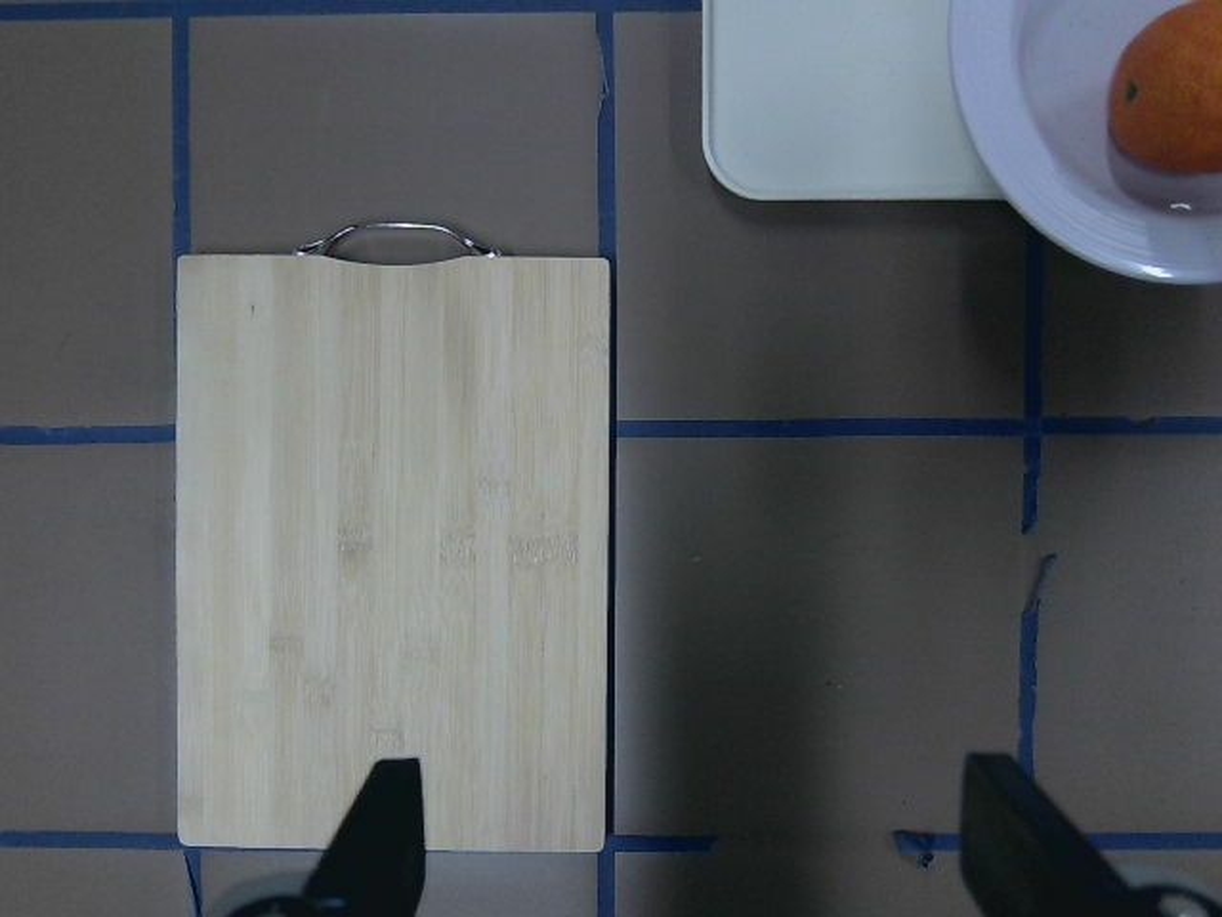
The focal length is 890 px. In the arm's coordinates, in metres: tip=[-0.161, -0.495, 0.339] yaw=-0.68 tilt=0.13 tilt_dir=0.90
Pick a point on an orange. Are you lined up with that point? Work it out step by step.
Orange: at (1165, 96)
Spot straight below the gripper: (644, 572)
Error right in the picture ~ 0.245 m
Error up in the picture ~ 0.228 m
Picture right, in the arm's axes = (cos(yaw), sin(yaw)) = (cos(-0.68), sin(-0.68)) = (0.778, -0.629)
Picture up, in the arm's axes = (-sin(yaw), cos(yaw)) = (0.629, 0.778)
Move = error right * picture right + error up * picture up = 0.245 * (0.778, -0.629) + 0.228 * (0.629, 0.778) = (0.334, 0.023) m
Target = tip + move = (-0.161, -0.495) + (0.334, 0.023) = (0.173, -0.472) m
Distance to move = sqrt(0.334**2 + 0.023**2) = 0.335 m
Lined up (within 0.02 m)? 0.335 >= 0.02, so no
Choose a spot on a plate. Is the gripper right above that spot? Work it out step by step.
Plate: at (1033, 62)
Spot straight below the gripper: (644, 572)
Error right in the picture ~ 0.206 m
Error up in the picture ~ 0.265 m
Picture right, in the arm's axes = (cos(yaw), sin(yaw)) = (cos(-0.68), sin(-0.68)) = (0.778, -0.629)
Picture up, in the arm's axes = (-sin(yaw), cos(yaw)) = (0.629, 0.778)
Move = error right * picture right + error up * picture up = 0.206 * (0.778, -0.629) + 0.265 * (0.629, 0.778) = (0.327, 0.077) m
Target = tip + move = (-0.161, -0.495) + (0.327, 0.077) = (0.166, -0.418) m
Distance to move = sqrt(0.327**2 + 0.077**2) = 0.336 m
Lined up (within 0.02 m)? 0.336 >= 0.02, so no
